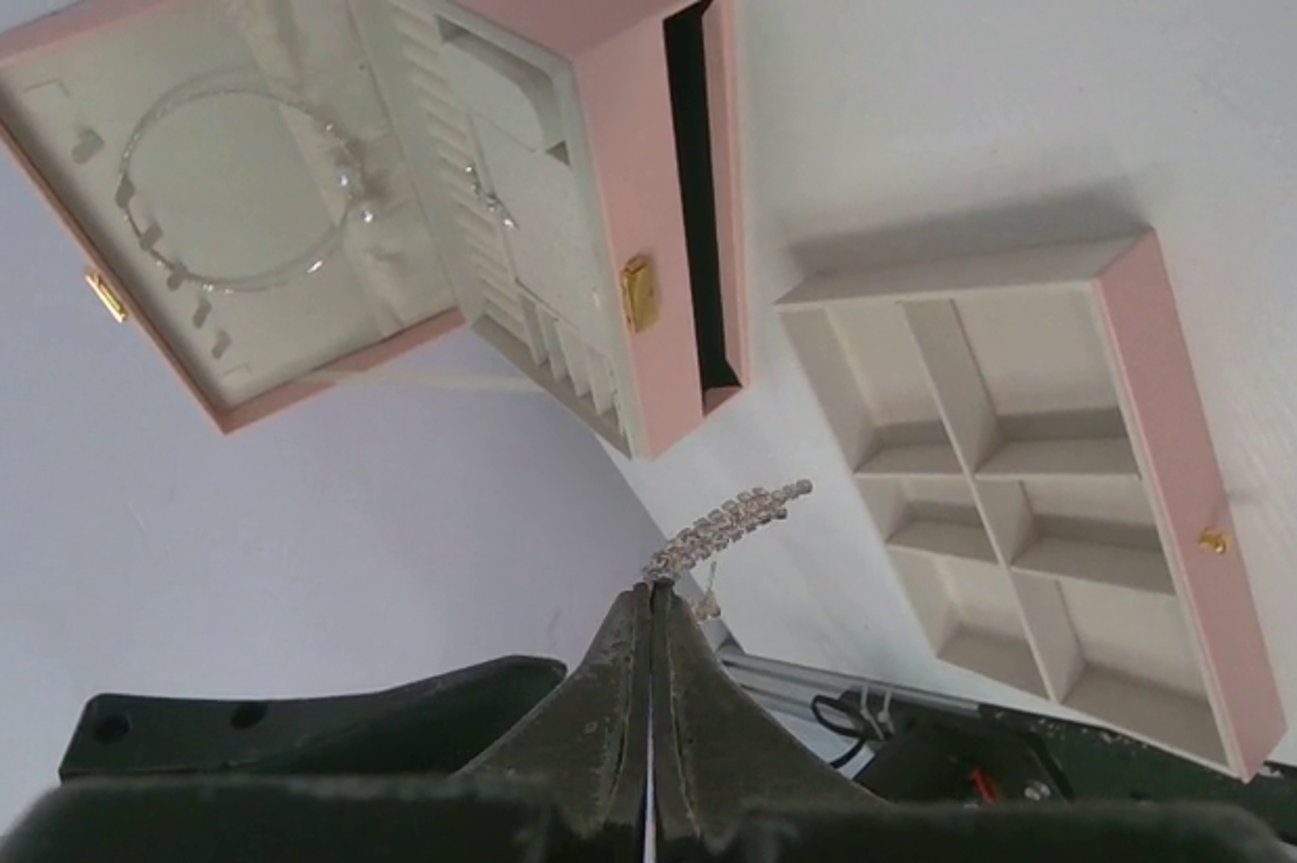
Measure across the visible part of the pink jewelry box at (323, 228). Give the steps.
Physical size ≈ 32.6 cm
Edges: (68, 228), (738, 228)
Apparent size = 738 - 68 = 670 px
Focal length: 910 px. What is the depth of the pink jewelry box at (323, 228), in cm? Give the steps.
Distance = focal length * physical size / apparent size = 910 * 32.6 / 670 = 44.3 cm
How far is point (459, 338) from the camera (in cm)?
79.2
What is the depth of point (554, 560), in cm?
82.1
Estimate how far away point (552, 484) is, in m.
0.823
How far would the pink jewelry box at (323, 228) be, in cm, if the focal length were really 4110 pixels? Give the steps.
Distance = focal length * physical size / apparent size = 4110 * 32.6 / 670 = 200.0 cm
